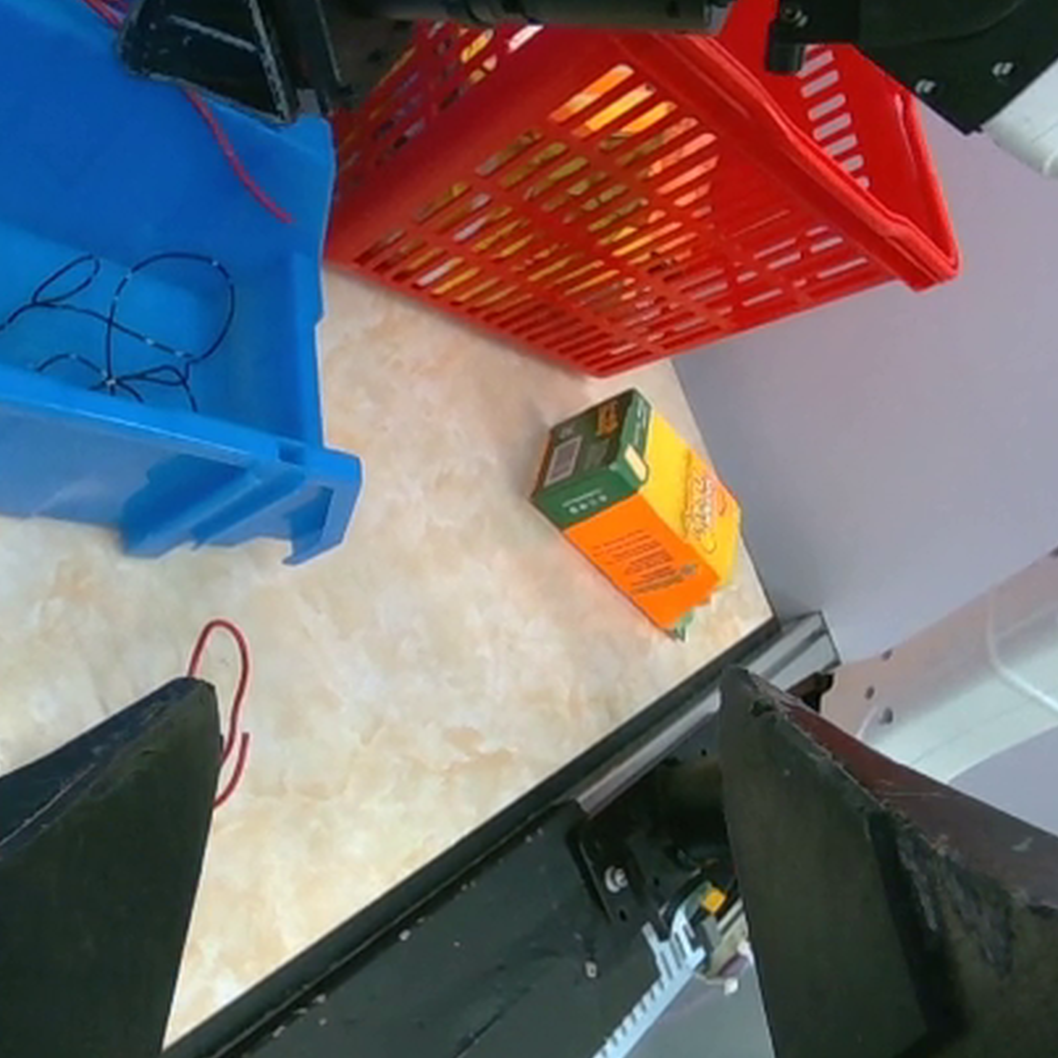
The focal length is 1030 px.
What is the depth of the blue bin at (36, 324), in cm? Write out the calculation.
Actual size ≈ 17.8 cm
Edges: (11, 512), (79, 4)
Apparent size = √((79 - 11)² + (512 - 4)²) = 513 px
Distance = focal length · actual size / apparent size = 1030 · 17.8 / 513 = 35.7 cm
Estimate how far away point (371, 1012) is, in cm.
44.4
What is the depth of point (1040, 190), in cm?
69.3
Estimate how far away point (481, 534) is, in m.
0.593
